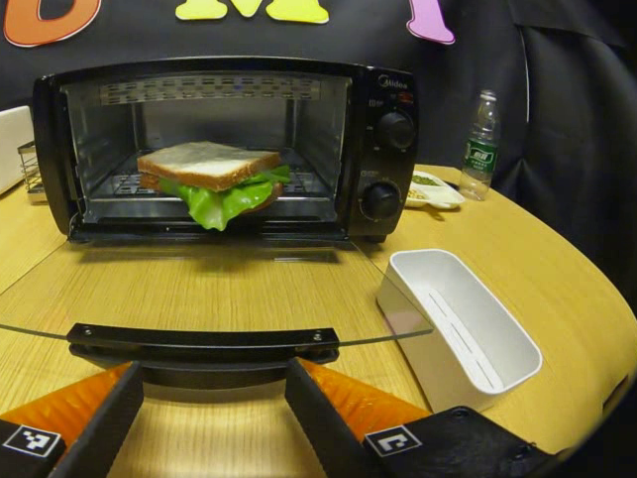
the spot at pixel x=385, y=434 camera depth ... 7.7 centimeters.
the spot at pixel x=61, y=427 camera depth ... 5.8 centimeters.
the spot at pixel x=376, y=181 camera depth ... 27.1 centimeters.
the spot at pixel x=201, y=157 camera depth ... 26.2 centimeters.
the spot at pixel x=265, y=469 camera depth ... 11.7 centimeters.
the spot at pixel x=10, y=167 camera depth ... 31.1 centimeters.
